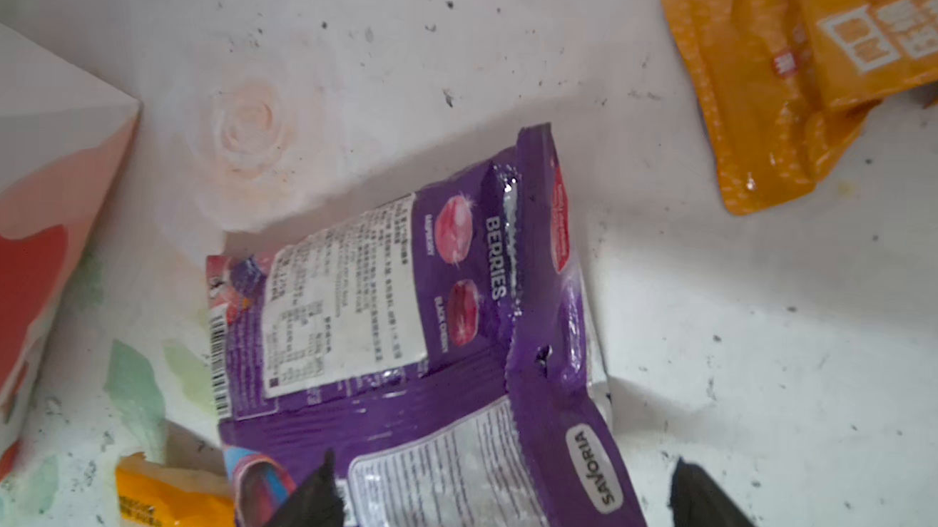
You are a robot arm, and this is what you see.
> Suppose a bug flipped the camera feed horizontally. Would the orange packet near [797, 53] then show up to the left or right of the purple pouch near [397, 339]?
left
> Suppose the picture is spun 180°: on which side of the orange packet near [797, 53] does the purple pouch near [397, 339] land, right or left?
right
